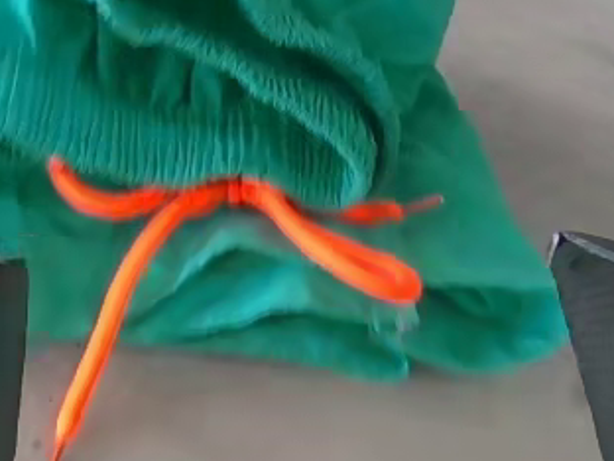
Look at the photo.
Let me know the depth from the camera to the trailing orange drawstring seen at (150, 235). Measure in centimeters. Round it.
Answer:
19 centimeters
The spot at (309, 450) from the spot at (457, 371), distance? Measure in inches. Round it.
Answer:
2 inches
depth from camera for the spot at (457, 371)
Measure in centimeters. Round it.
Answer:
22 centimeters
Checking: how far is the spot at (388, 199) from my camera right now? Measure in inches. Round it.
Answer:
9 inches
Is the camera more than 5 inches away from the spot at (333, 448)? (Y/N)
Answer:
Y
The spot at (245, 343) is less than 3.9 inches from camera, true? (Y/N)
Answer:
N
